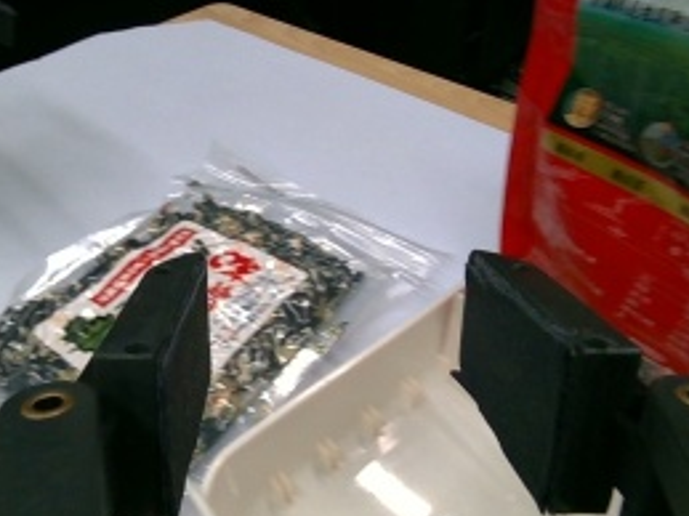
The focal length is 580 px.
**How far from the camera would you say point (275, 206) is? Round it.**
38 cm

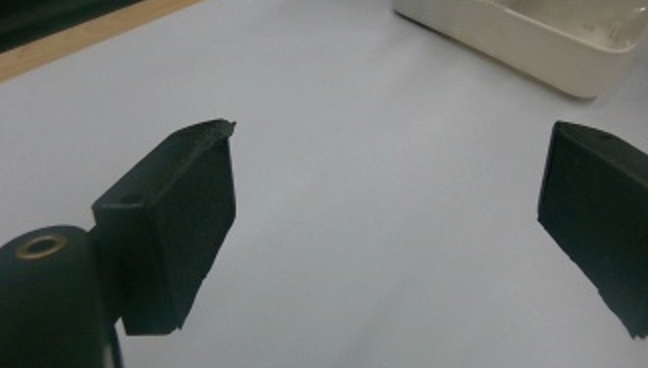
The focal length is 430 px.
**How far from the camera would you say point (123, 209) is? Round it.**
7 cm

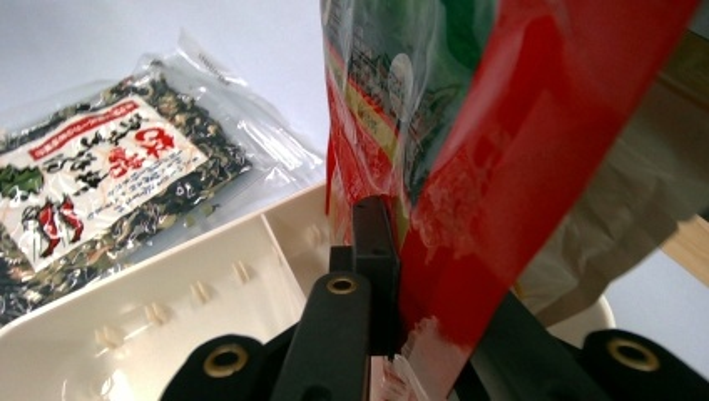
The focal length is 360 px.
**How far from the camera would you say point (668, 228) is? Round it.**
9 cm

